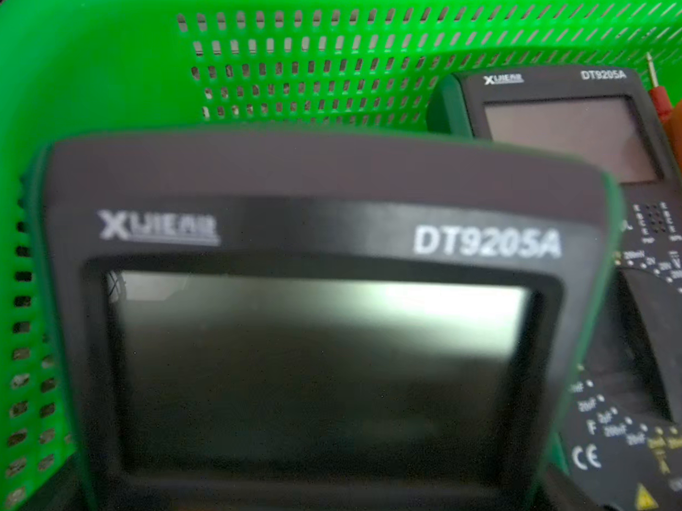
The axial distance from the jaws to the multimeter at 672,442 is 8 millimetres.
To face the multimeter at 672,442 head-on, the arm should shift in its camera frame down.
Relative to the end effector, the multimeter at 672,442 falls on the right.
